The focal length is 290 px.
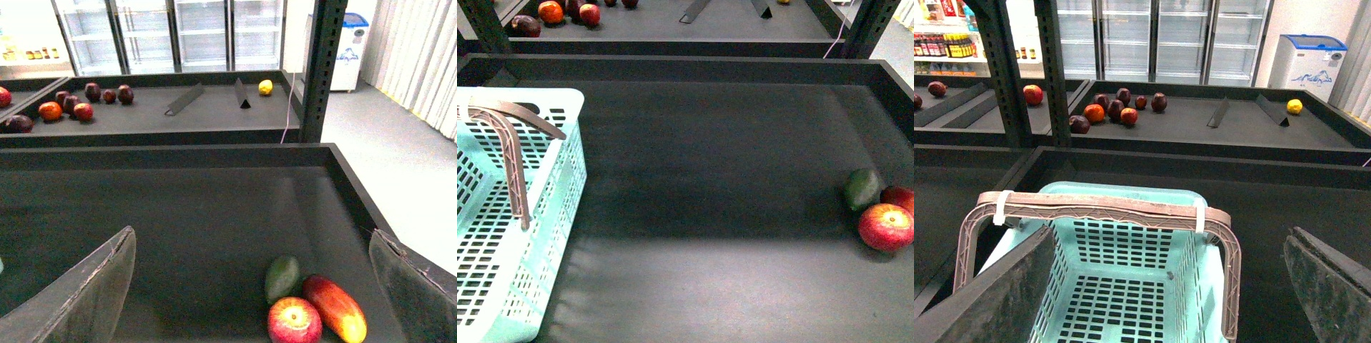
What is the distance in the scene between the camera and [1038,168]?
2.714 feet

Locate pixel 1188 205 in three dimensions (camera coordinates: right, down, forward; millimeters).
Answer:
(78, 51, 494)

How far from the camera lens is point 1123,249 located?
1.797 ft

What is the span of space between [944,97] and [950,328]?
1.840m

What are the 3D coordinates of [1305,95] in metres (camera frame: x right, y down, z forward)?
(0.914, -0.442, 1.584)

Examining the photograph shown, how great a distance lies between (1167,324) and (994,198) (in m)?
0.353

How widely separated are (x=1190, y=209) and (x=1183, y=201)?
0.664 feet

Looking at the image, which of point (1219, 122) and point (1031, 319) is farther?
point (1219, 122)

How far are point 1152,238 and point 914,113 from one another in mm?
1303

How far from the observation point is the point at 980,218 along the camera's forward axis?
297 mm

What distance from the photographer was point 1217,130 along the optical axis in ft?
4.151

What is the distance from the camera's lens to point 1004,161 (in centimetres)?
89.9

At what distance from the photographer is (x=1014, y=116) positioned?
2.779 feet

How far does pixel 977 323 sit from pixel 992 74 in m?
0.855

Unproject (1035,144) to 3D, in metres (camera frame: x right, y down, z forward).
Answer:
(-0.367, -0.106, 0.971)

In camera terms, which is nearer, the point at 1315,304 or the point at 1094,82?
the point at 1315,304

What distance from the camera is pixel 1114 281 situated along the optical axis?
557mm

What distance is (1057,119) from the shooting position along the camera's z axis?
0.833 metres

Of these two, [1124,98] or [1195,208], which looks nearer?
[1195,208]

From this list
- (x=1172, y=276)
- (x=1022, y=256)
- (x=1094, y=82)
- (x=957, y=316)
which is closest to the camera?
(x=957, y=316)

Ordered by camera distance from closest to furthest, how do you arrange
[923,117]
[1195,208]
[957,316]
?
[957,316] → [1195,208] → [923,117]

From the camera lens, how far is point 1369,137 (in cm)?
107.9

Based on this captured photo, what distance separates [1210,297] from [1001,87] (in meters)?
0.759
